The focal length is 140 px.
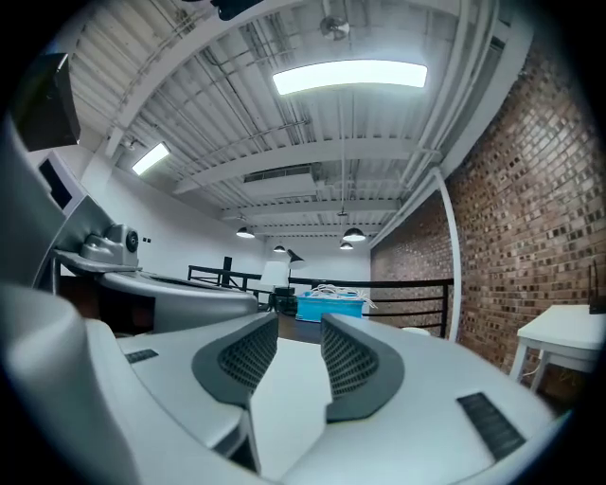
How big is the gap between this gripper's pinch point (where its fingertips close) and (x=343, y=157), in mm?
2024

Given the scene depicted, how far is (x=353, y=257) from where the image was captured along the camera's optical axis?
194.11 inches

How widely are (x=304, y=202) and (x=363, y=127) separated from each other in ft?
7.61

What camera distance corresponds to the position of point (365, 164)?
2.22 m

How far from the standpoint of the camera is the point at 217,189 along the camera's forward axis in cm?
314.8

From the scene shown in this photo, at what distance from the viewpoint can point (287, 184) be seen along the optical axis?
8.218ft

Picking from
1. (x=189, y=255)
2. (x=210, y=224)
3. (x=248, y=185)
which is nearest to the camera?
(x=248, y=185)

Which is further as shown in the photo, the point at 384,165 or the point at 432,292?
the point at 384,165

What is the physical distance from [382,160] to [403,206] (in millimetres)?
1142

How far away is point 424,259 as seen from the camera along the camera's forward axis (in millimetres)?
2069

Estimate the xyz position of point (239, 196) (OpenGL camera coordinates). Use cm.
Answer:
(-168.1, 118.2, -351.8)

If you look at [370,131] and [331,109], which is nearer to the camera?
[331,109]

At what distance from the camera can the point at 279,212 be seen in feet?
12.44

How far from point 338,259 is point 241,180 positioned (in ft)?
12.85

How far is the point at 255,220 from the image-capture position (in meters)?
4.94

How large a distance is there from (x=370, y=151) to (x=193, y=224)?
14.082 feet

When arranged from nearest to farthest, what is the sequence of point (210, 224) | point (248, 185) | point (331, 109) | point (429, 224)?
point (331, 109), point (429, 224), point (248, 185), point (210, 224)

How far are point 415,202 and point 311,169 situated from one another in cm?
211.6

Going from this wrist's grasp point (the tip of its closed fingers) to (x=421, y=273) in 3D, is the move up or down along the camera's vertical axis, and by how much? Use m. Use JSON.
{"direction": "down", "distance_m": 0.528}

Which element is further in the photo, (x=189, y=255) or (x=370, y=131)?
(x=189, y=255)

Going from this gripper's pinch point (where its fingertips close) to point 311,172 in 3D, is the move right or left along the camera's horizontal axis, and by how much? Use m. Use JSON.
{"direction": "right", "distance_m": 0.145}

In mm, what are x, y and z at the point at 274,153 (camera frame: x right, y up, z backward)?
(-448, 1371, -2024)

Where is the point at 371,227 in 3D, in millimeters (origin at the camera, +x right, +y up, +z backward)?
(2381, 463, -4652)

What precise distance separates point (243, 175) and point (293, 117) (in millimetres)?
1607

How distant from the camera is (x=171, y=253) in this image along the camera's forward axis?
273.4 centimetres

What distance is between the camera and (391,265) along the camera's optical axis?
3.51 m

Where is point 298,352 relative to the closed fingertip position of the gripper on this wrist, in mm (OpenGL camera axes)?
(-7, -357, -341)
